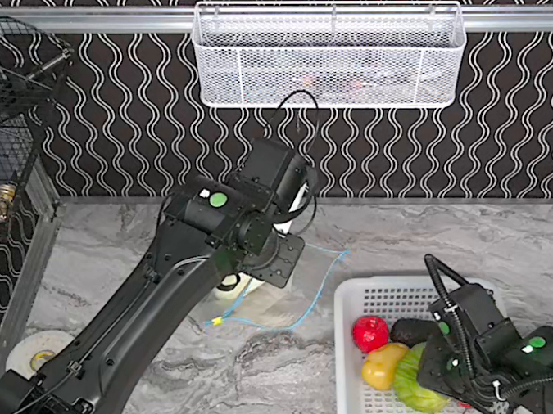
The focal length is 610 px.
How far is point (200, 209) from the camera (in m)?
0.549
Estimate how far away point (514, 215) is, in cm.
121.0
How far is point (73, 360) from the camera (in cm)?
47.5
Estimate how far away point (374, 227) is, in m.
1.192
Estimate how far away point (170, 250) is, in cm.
52.7
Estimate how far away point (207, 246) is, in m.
0.527
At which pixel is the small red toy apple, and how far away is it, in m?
(371, 333), 0.971 m
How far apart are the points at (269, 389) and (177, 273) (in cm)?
49.7
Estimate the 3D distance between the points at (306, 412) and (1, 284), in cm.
60.4
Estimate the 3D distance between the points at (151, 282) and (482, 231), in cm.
82.6
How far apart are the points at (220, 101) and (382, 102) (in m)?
0.245
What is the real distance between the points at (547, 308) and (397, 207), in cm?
34.7
